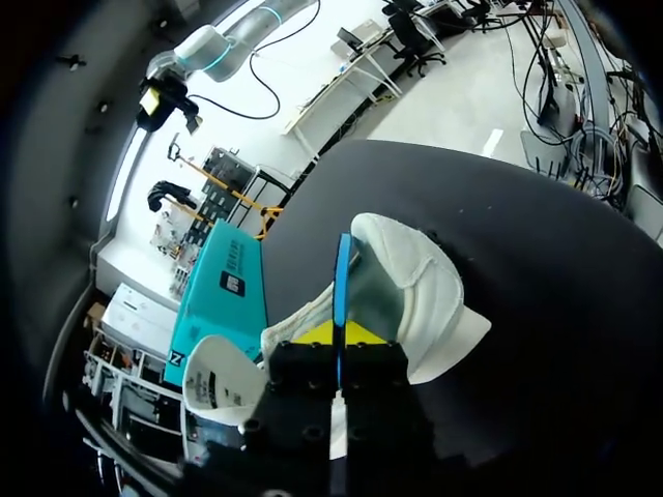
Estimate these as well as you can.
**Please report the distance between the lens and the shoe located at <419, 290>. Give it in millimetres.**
103 millimetres.

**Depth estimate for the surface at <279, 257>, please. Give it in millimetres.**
486 millimetres.

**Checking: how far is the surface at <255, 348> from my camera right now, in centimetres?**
33.8 centimetres.

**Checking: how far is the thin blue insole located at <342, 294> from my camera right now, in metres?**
0.108 metres.

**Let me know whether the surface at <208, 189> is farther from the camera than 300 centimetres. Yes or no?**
No.

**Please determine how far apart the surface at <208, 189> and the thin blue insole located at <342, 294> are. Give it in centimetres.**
285.5 centimetres.

